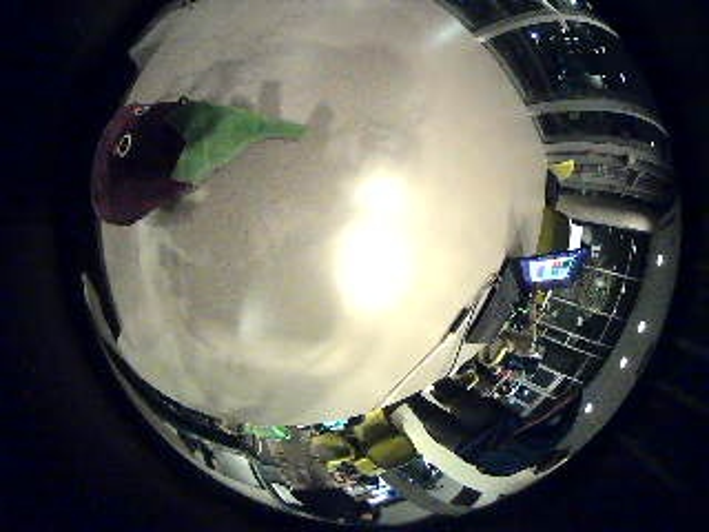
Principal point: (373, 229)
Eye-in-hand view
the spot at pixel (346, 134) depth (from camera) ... 14.8cm
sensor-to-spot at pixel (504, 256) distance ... 37.9cm
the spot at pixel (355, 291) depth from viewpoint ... 17.6cm
